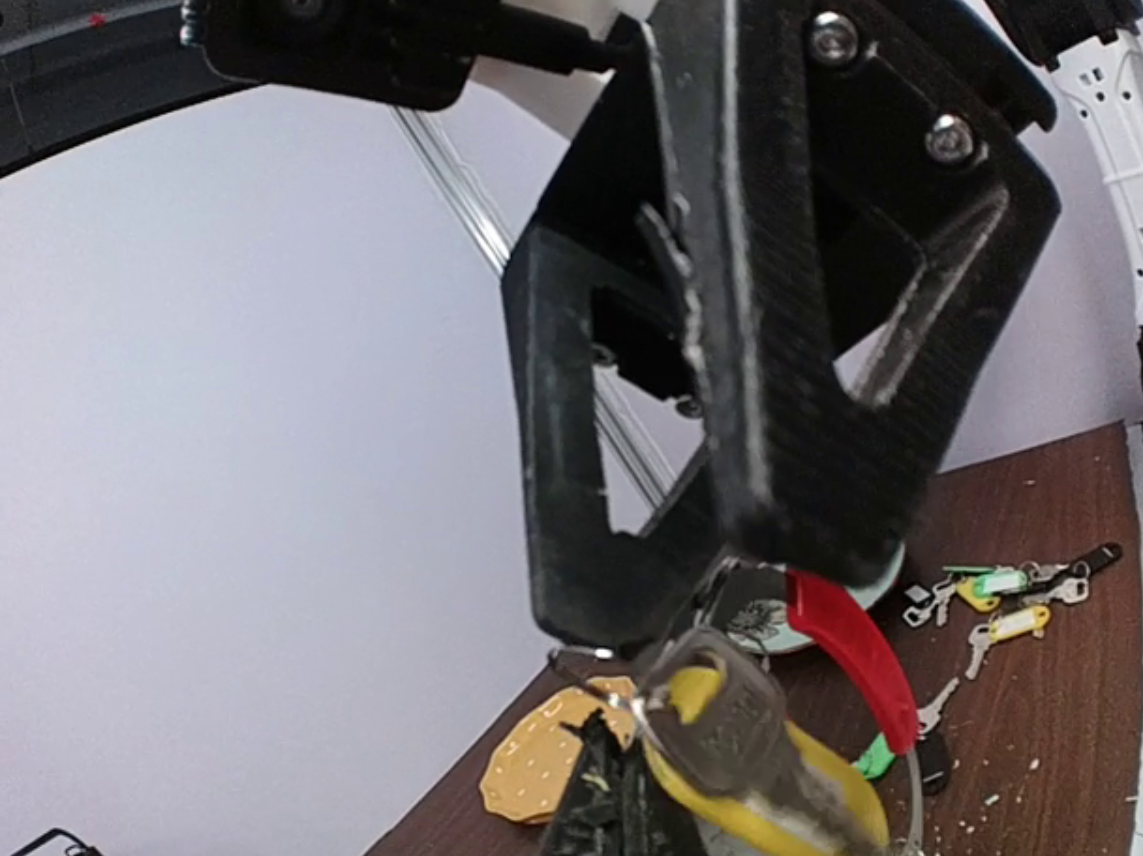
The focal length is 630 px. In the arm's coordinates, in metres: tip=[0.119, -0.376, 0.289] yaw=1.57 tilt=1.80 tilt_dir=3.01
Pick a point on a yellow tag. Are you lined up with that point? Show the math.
Yellow tag: at (811, 838)
Going straight down, the gripper lands at: (625, 762)
Gap right in the image ≈ 0.022 m
Gap up in the image ≈ -0.017 m
Image right, in the arm's axes = (cos(yaw), sin(yaw)) = (cos(1.57), sin(1.57)) = (0.001, 1.000)
Image up, in the arm's axes = (-sin(yaw), cos(yaw)) = (-1.000, 0.001)
Move = gap right × image right + gap up × image up = 0.022 × (0.001, 1.000) + (-0.017) × (-1.000, 0.001) = (0.017, 0.022) m
Target = tip + move = (0.119, -0.376) + (0.017, 0.022) = (0.136, -0.354) m
Distance to move = √(0.017² + 0.022²) = 0.028 m
Lined up (within 0.02 m)? 0.028 ≥ 0.02, so no
